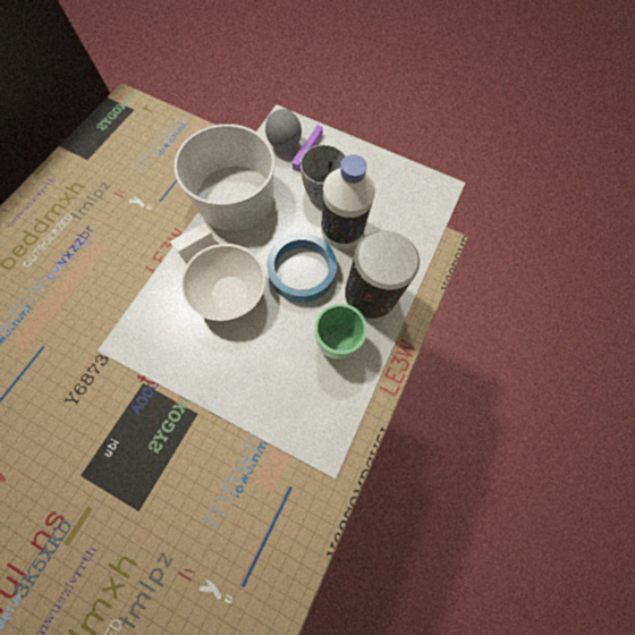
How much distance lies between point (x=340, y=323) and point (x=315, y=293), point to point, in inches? 2
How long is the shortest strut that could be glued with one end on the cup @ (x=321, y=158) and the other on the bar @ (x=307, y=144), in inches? 1
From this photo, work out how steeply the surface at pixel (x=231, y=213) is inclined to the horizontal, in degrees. 85
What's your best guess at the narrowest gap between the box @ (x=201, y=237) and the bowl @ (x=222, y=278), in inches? 1
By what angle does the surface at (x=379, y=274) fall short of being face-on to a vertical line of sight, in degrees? 1
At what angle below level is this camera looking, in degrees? 71
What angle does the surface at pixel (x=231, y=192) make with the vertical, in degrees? 90
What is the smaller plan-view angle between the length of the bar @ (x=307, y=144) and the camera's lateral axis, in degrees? 63
